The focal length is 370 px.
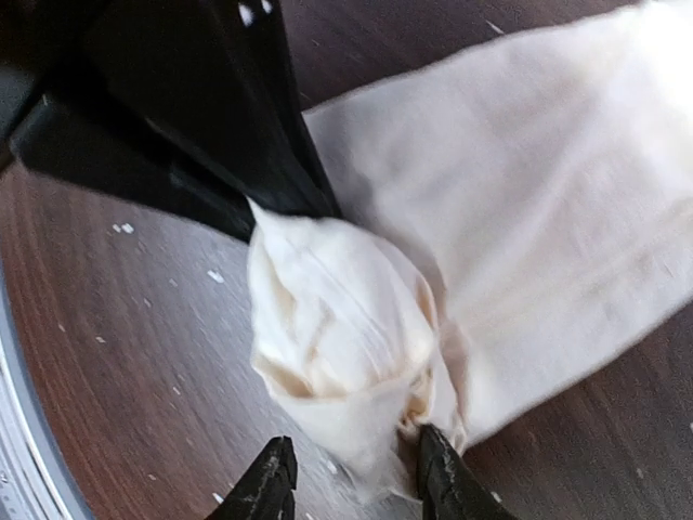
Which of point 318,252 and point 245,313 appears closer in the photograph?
point 318,252

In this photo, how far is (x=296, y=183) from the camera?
0.077 m

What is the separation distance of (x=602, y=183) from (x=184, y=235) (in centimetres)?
14.5

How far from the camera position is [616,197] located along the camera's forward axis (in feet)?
0.312

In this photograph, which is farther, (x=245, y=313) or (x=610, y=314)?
(x=245, y=313)

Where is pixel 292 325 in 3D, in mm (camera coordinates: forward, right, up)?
(84, -14, -16)

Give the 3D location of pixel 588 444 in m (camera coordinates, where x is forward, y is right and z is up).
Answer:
(0.092, 0.077, -0.061)

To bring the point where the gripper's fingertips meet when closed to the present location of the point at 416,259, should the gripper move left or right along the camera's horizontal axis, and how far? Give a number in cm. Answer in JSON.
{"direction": "right", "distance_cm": 1.7}

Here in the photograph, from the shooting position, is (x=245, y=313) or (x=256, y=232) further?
(x=245, y=313)

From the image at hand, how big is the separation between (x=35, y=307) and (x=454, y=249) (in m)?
0.210

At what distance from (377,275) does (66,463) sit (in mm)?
206

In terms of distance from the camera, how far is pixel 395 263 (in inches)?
3.46

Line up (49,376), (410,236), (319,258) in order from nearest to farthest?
(319,258), (410,236), (49,376)

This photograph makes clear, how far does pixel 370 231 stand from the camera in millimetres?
110

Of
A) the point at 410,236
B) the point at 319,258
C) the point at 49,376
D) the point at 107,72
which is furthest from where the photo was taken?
the point at 49,376

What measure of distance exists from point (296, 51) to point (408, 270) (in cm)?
9.3

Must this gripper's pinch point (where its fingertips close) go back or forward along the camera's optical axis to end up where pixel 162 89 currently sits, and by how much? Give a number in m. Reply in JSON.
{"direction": "back", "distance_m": 0.046}

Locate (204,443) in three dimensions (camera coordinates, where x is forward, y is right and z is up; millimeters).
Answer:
(120, -56, -71)

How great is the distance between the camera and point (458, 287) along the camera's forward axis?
104 mm

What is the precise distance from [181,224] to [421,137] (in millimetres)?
91

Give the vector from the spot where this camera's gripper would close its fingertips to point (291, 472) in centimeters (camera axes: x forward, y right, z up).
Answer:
(1.5, -2.2, -1.7)

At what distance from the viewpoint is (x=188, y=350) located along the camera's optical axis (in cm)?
12.3

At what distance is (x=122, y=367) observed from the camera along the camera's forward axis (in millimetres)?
130

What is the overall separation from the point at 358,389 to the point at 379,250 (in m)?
0.032

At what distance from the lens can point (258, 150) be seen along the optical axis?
0.064 meters

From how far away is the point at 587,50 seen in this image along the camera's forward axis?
98 millimetres

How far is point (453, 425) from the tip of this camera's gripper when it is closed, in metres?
0.028
